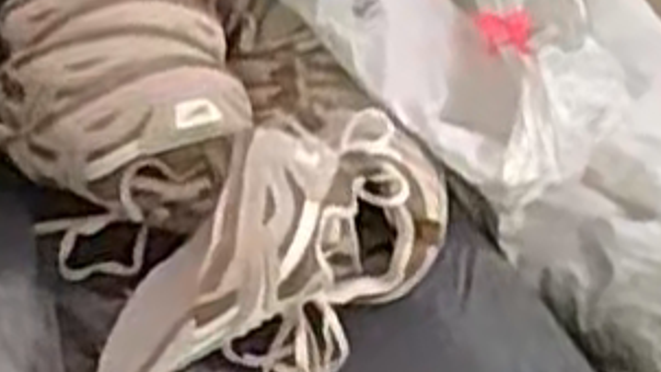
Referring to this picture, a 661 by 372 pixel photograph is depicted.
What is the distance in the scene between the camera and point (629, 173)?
1.356 m

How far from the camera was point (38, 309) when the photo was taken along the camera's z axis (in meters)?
1.098

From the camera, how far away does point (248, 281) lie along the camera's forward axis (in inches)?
37.52

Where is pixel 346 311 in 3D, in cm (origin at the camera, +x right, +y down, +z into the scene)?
(1.2, 9.2, 108.7)

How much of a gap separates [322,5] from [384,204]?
18.3 cm

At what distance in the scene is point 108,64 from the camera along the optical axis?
1.058m

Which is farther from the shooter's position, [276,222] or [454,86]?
[454,86]

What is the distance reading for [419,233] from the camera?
108.0 cm

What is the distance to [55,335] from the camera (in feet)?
3.603

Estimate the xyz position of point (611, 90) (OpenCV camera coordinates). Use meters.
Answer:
(0.229, -0.077, 1.195)

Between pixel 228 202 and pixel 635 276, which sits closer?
pixel 228 202

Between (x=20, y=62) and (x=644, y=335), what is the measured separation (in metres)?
0.565

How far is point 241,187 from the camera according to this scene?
964 millimetres

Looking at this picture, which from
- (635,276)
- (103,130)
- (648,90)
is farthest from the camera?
(648,90)

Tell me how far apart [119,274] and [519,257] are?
1.319ft

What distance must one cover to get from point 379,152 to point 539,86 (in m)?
0.153

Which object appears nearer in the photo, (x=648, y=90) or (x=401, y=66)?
(x=401, y=66)

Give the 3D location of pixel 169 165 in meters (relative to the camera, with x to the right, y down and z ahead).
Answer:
(-0.111, -0.015, 1.035)

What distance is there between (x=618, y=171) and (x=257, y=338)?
0.459m

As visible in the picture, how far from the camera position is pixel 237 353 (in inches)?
41.27

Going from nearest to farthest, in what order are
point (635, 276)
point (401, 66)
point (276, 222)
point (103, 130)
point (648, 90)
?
1. point (276, 222)
2. point (103, 130)
3. point (401, 66)
4. point (635, 276)
5. point (648, 90)

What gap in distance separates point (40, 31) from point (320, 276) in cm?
30.1

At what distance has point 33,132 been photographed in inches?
42.46
